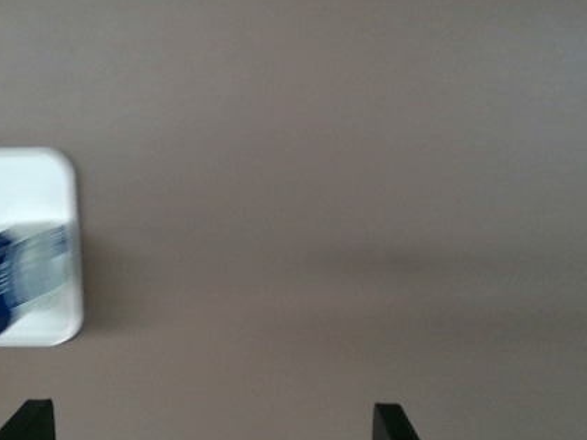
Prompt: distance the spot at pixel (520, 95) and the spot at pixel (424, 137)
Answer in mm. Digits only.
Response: 110

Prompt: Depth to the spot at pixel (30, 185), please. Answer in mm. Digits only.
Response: 576

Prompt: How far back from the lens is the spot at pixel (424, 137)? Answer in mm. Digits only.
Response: 591

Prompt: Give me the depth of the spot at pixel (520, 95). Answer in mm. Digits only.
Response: 589

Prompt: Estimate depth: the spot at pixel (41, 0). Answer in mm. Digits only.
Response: 546

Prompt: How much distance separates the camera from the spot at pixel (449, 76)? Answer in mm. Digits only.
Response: 581

